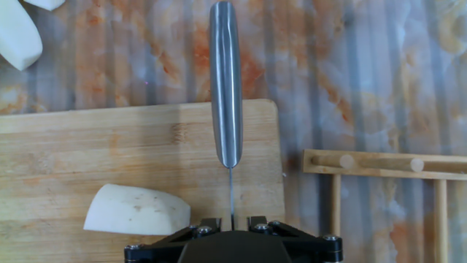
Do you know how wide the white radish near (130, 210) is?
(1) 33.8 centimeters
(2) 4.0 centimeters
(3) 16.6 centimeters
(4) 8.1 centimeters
(2) 4.0 centimeters
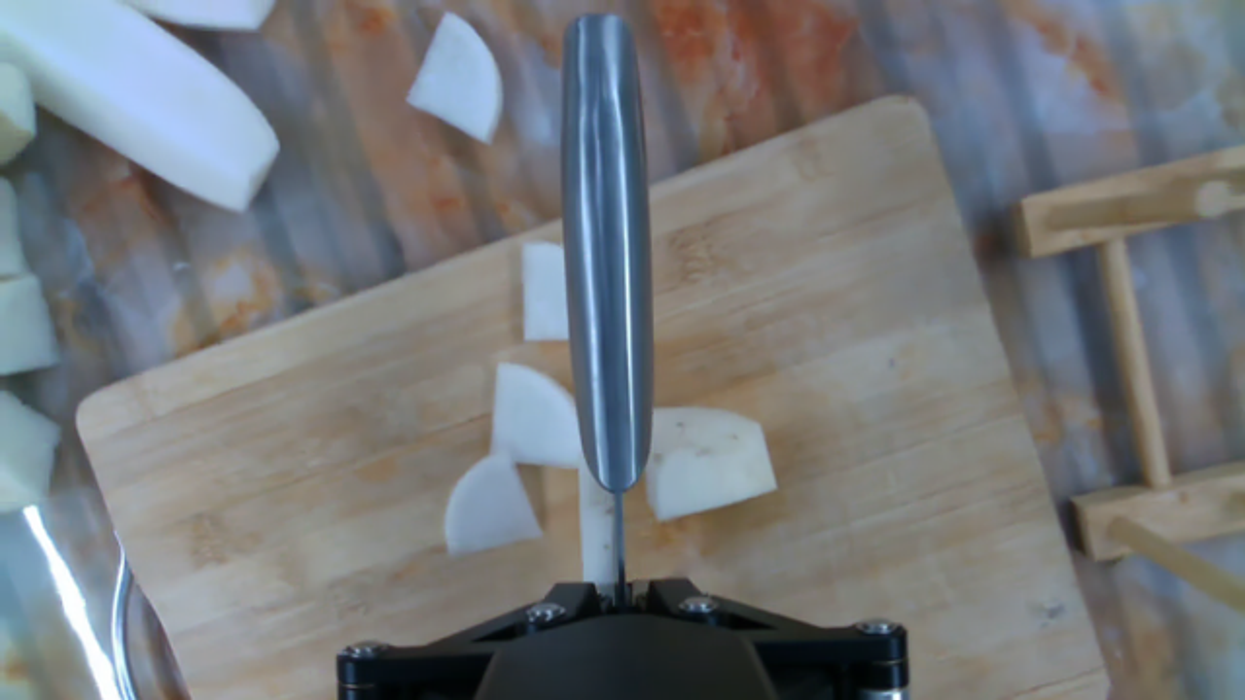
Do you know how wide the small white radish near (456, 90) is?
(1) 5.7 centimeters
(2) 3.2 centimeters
(2) 3.2 centimeters
